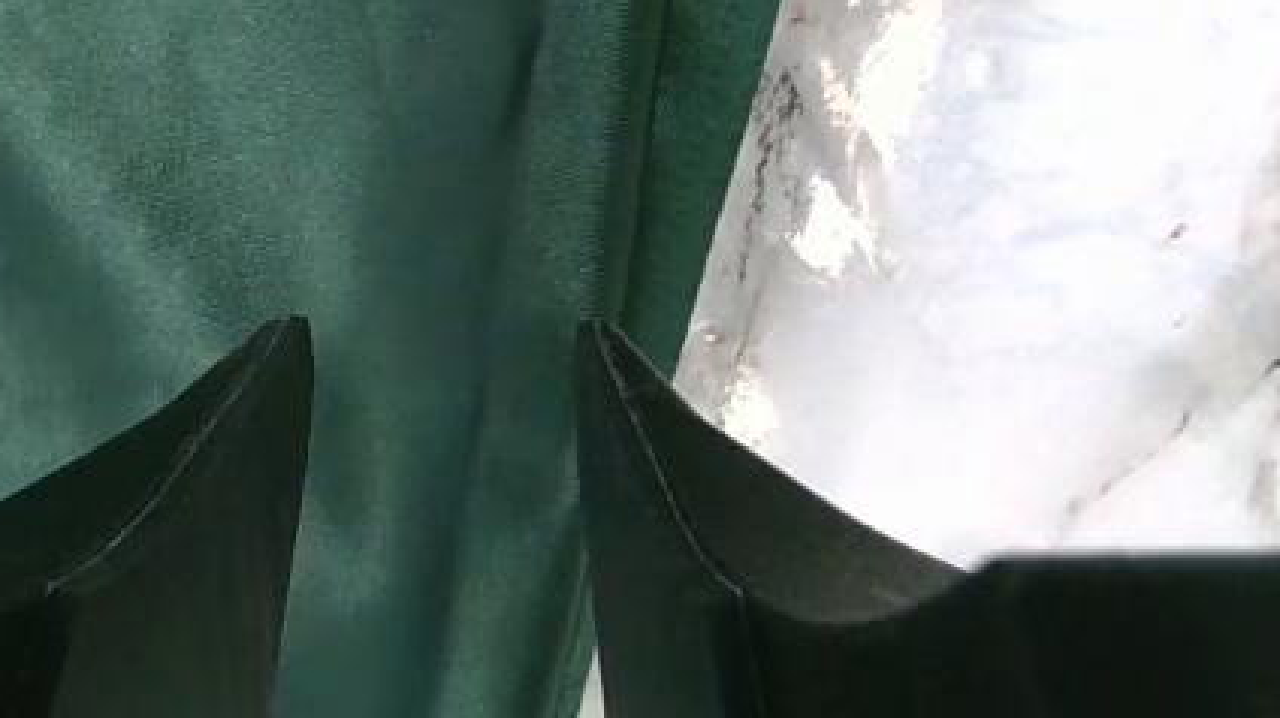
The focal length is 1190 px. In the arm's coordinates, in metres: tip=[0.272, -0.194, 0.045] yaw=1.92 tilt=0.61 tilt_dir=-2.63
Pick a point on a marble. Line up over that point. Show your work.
Marble: at (1076, 270)
Spot straight below the gripper: (463, 292)
Error right in the picture ≈ 0.087 m
Error up in the picture ≈ 0.002 m
Picture right, in the arm's axes = (cos(yaw), sin(yaw)) = (cos(1.92), sin(1.92)) = (-0.342, 0.940)
Picture up, in the arm's axes = (-sin(yaw), cos(yaw)) = (-0.940, -0.342)
Move = error right × picture right + error up × picture up = 0.087 × (-0.342, 0.940) + 0.002 × (-0.940, -0.342) = (-0.032, 0.081) m
New position = tip + move = (0.272, -0.194) + (-0.032, 0.081) = (0.240, -0.113) m
Distance to move = √((-0.032)² + 0.081²) = 0.087 m
Lined up before the move (within 0.02 m)? 0.087 ≥ 0.02, so no
